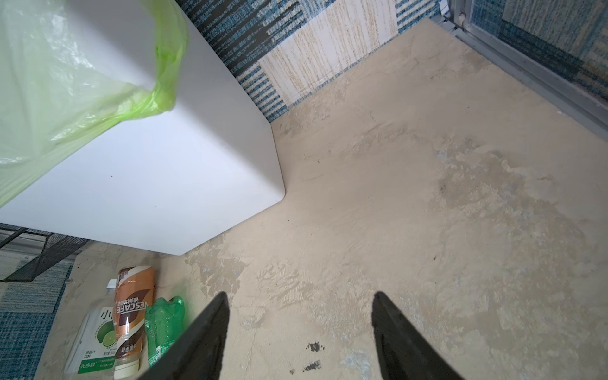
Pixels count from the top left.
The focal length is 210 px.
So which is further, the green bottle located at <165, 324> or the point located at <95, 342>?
The point located at <95, 342>
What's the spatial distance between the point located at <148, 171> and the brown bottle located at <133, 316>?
~28.8 centimetres
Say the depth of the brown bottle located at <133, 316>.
~37.4 centimetres
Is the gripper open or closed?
The gripper is open, with a gap between its two dark fingers.
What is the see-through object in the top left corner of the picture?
It looks like a thin, light-green plastic bag.
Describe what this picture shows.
A gripper's two dark fingers reach over a worn beige surface, with a large white box-like object, a thin light-green plastic bag and a few packaged items on the left, and blue patterned material at the top.
